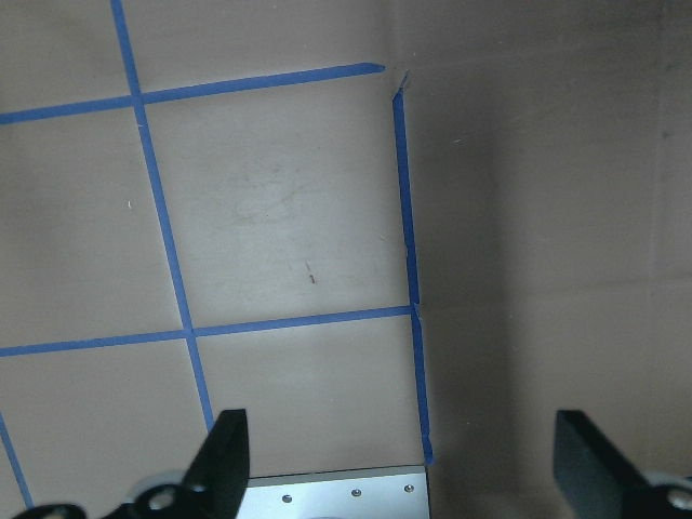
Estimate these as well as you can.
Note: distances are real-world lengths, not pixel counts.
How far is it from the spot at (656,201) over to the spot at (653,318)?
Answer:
The actual distance between the spot at (656,201) and the spot at (653,318) is close to 12.3 centimetres.
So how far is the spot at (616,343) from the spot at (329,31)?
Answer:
The vector from the spot at (616,343) to the spot at (329,31) has a length of 42.4 centimetres.
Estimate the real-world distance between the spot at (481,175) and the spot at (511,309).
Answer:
The actual distance between the spot at (481,175) and the spot at (511,309) is close to 14.3 centimetres.
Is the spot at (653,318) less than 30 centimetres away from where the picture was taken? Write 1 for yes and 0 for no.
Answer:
0
